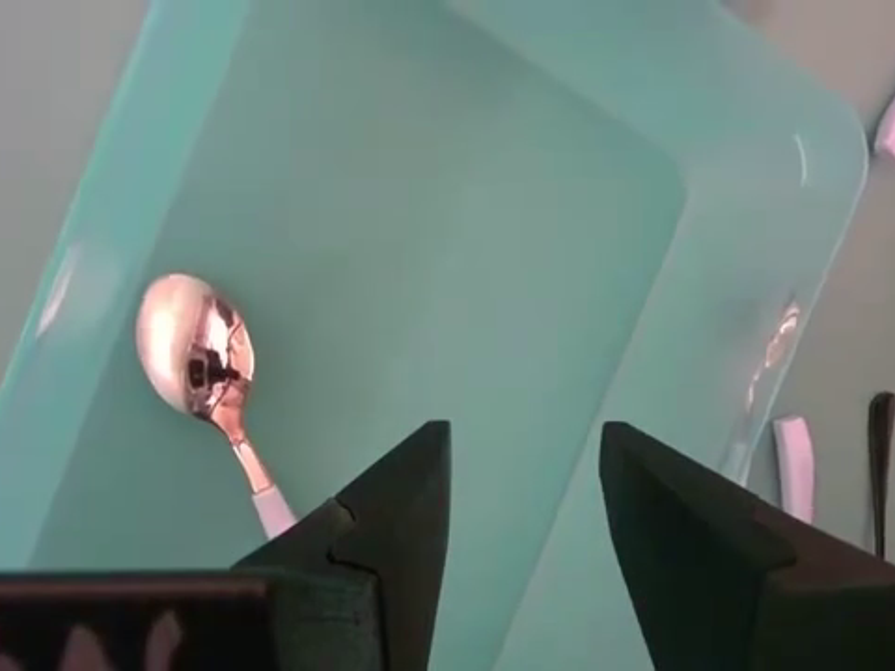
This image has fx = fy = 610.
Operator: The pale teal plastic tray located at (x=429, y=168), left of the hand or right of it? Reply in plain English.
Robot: From the hand's current position, the pale teal plastic tray is to the left.
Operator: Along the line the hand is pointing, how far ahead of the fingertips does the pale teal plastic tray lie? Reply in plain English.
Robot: Only counting the approach direction, the pale teal plastic tray is forward of the fingertip plane by 0.108m.
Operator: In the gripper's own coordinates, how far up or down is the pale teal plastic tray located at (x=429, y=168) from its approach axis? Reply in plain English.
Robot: The up/down offset of the pale teal plastic tray located at (x=429, y=168) from the tool axis, in the gripper's own frame, is 0.041m up.
